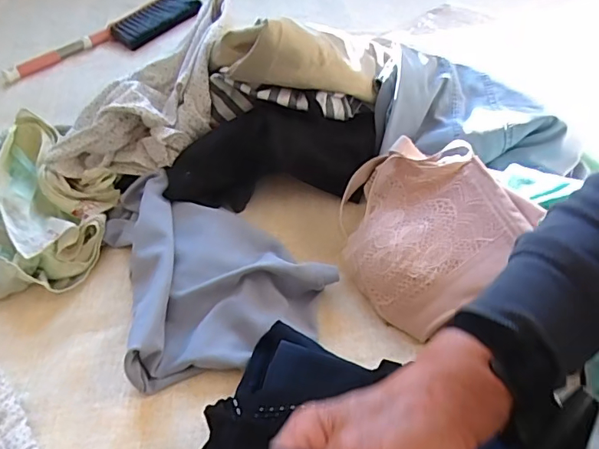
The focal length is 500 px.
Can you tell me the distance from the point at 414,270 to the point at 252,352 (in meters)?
0.19

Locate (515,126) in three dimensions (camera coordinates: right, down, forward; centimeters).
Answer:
(26.4, -11.9, 61.6)

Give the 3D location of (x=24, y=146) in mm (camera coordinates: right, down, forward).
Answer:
(-389, -110, 704)

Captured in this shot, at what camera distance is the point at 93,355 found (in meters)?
0.55

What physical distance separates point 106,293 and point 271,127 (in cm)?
29.2

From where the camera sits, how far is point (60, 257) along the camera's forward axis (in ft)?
2.05

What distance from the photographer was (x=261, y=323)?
540mm

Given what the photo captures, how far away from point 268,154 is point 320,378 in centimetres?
30.2

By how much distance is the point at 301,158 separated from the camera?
25.91 inches

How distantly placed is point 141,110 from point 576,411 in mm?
573

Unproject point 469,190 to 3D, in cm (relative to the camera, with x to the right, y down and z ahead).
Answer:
(18.5, -3.7, 54.5)

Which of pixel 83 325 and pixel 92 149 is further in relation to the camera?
pixel 92 149

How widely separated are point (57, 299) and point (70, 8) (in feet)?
2.35

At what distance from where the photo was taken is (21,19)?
1.03 m

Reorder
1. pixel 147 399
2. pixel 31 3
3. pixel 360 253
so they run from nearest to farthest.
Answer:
pixel 147 399
pixel 360 253
pixel 31 3

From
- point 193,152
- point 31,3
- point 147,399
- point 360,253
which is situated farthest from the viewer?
point 31,3

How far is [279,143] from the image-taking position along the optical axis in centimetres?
65.3

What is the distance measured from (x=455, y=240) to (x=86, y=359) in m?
0.42

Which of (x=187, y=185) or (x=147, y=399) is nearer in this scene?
(x=147, y=399)

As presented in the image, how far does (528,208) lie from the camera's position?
1.677 ft

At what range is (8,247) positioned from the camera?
636 mm

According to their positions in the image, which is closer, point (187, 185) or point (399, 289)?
point (399, 289)

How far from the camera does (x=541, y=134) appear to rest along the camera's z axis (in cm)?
61.4
